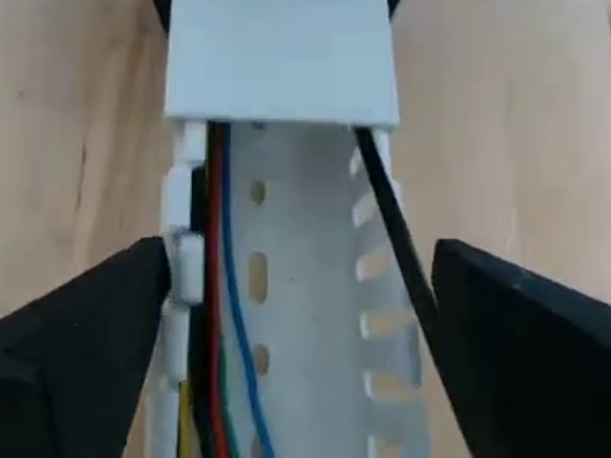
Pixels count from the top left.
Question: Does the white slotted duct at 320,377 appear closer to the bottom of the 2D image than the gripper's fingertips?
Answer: yes

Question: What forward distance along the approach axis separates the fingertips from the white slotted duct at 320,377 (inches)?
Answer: 0.3 inches

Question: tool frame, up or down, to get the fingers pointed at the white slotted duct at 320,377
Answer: down

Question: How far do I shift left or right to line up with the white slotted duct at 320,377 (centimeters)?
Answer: right by 1.1 centimeters

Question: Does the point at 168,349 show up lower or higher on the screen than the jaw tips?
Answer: lower

